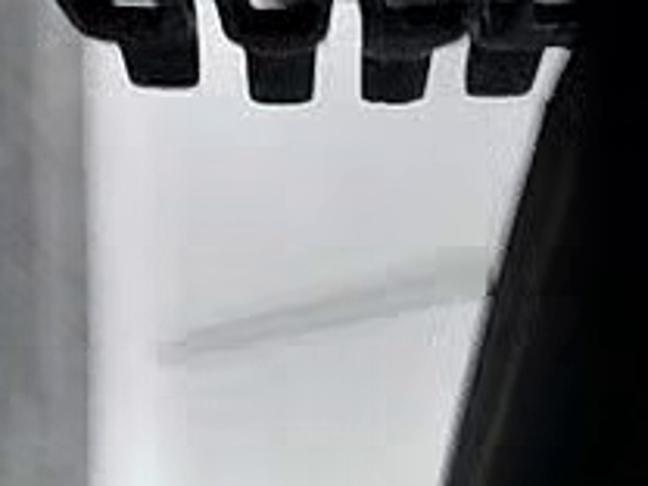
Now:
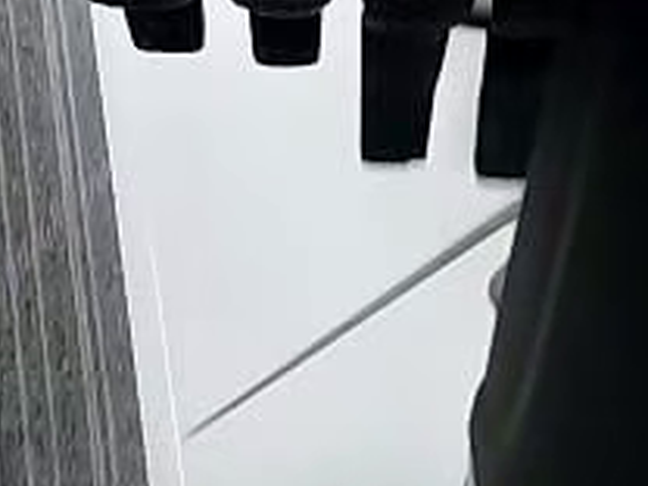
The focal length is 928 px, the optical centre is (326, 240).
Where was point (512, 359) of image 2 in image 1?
on the gripper
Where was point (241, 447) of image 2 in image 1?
[212, 382]
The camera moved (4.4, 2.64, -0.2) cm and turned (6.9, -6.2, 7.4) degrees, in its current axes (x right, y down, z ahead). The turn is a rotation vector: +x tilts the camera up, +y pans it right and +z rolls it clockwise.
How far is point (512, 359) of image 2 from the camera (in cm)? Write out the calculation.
In image 1: it moves with the camera, so can't triangulate
Depth by eye ≈ 6.6 cm
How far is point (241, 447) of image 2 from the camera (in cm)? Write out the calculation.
In image 1: (212, 382)
Lens distortion: small
With the camera's turn undone = (212, 382) rotated by (-6.9, 6.2, -7.4) degrees = (338, 505)
Parallax in x = 338 − 241 = 97 px
Pixels from centre = 338 − 326 = 12 px
Depth = (focal length × move right − pixels from centre × move ahead) / parallax = (928 × 4.4 − 12 × (-0.2)) / 97 = (4083.2 − (-2.4)) / 97 = 4085.6 / 97 = 42.1 cm
